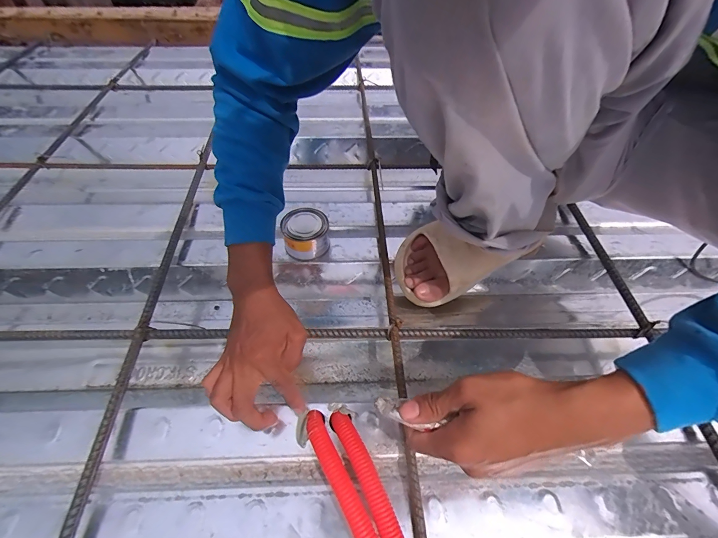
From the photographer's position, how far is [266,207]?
356 millimetres

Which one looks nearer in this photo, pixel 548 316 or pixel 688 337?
pixel 688 337

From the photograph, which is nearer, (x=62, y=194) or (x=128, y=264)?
(x=128, y=264)

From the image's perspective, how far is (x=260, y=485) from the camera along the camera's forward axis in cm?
33.0

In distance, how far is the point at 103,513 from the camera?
12.37 inches

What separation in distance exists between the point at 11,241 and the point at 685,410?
0.837 metres

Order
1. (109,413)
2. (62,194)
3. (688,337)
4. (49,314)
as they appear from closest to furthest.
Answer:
(688,337), (109,413), (49,314), (62,194)

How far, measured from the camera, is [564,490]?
0.330m

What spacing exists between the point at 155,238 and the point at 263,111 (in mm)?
317

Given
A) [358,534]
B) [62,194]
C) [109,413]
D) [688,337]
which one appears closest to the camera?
[688,337]

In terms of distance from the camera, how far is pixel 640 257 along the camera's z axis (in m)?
0.517

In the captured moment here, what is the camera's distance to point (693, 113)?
282 millimetres

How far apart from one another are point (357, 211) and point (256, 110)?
257mm

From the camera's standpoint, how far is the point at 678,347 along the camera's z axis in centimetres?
21.1

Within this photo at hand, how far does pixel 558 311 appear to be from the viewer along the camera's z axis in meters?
0.518

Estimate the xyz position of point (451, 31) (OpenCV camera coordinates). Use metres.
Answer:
(0.040, -0.102, 0.141)

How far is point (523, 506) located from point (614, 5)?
396mm

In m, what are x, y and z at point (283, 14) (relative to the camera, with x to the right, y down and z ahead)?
(-0.061, -0.203, 0.260)

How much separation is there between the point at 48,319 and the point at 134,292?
4.85 inches

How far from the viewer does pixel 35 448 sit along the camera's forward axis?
1.125 ft

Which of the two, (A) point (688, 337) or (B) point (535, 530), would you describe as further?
(B) point (535, 530)

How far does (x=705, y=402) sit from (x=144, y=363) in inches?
22.27

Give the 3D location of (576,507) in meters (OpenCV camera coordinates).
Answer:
(0.214, 0.235, 0.320)
